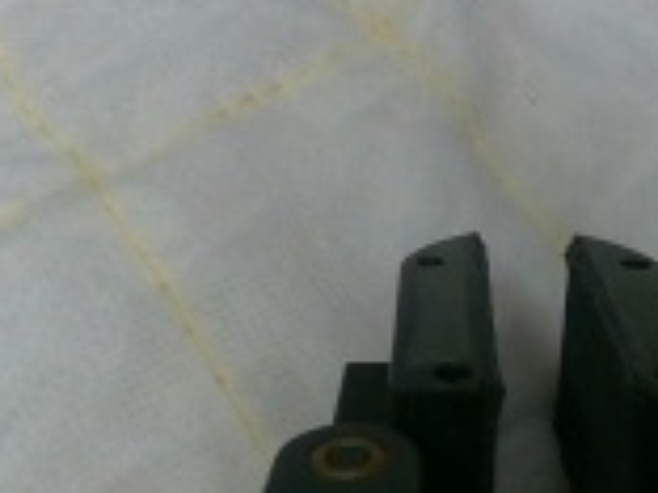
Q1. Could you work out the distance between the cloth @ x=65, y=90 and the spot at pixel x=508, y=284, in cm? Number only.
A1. 7.0

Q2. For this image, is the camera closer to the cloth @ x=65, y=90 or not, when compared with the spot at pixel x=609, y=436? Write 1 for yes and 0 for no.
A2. 0

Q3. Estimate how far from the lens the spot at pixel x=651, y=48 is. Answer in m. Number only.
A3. 0.132

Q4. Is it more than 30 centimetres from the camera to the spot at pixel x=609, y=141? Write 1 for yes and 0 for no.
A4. 0

